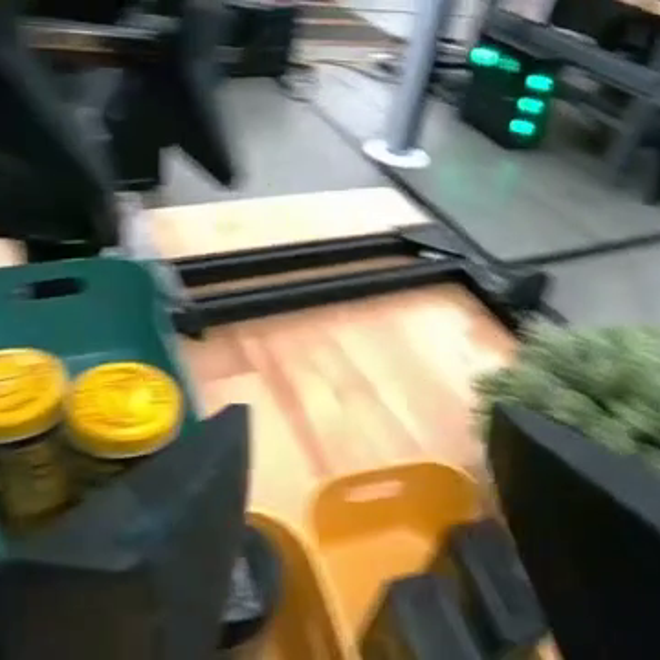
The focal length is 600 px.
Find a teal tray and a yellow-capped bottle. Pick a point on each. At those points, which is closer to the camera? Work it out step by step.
Teal tray: at (76, 308), depth ≈ 42.0 cm
Yellow-capped bottle: at (8, 385), depth ≈ 27.8 cm
Depths: 27.8 < 42.0
Closer: yellow-capped bottle
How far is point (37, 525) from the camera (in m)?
0.307
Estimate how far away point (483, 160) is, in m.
3.034
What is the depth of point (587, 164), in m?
3.212
